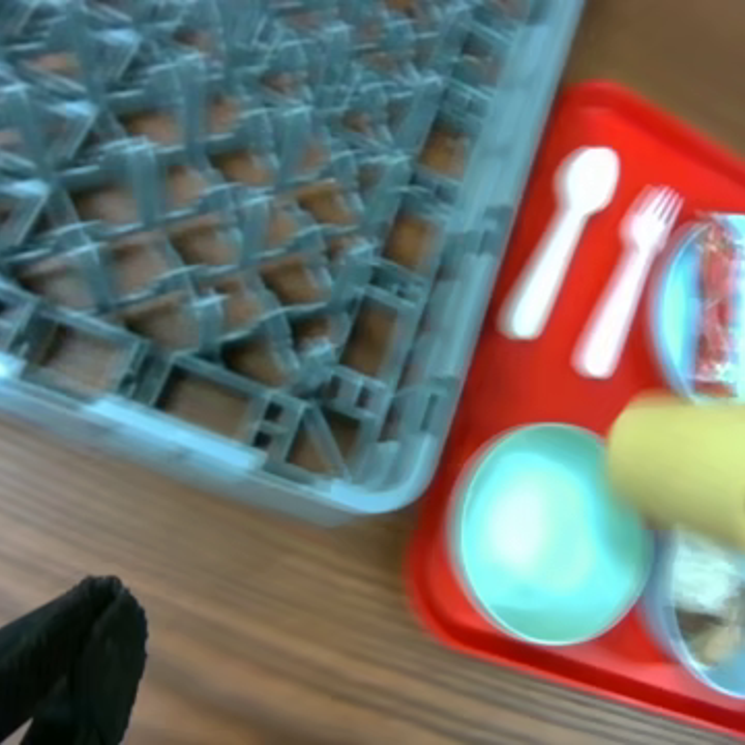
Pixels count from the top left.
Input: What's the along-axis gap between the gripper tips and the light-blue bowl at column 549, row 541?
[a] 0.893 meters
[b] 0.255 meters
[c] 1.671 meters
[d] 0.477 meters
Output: [b]
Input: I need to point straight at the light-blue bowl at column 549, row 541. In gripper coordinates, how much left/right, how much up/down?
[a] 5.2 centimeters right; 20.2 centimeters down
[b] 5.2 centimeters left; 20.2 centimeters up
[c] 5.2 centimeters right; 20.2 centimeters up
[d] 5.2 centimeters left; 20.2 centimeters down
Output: [a]
